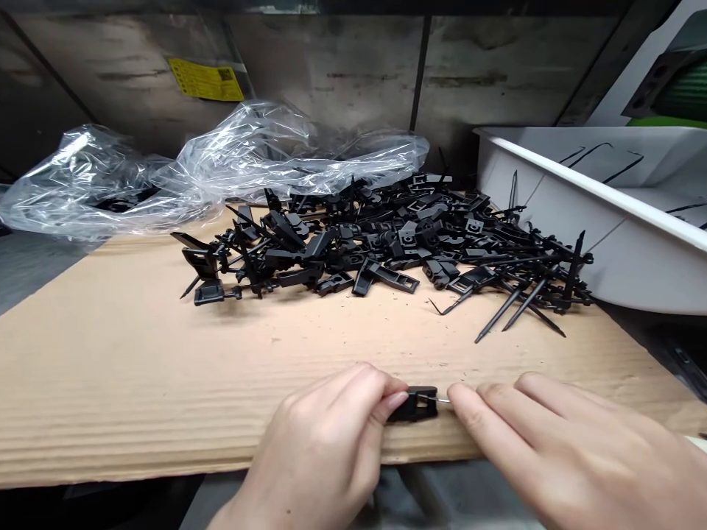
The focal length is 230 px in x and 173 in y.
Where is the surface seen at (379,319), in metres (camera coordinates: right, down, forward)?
(0.025, 0.065, 0.210)

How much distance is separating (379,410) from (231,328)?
150 mm

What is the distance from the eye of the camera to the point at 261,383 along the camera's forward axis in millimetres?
172

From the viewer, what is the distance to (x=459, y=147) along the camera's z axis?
0.488 m

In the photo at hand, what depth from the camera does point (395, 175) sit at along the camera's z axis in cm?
30.9

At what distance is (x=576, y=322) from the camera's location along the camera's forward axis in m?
0.198

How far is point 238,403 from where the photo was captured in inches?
6.49

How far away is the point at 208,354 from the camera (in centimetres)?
19.2

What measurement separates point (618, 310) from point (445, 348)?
7.05 inches

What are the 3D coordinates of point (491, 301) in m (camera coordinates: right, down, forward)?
(0.135, 0.047, 0.219)

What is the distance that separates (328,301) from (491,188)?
1.190 feet

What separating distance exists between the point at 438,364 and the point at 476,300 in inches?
3.48

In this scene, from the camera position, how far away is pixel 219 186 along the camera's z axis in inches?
10.16

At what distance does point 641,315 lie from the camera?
0.657 ft

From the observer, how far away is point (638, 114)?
0.301m

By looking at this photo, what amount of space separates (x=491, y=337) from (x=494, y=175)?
1.113 feet

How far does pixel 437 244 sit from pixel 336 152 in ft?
1.023

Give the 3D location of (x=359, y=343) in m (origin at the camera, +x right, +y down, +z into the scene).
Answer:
(0.006, 0.085, 0.192)
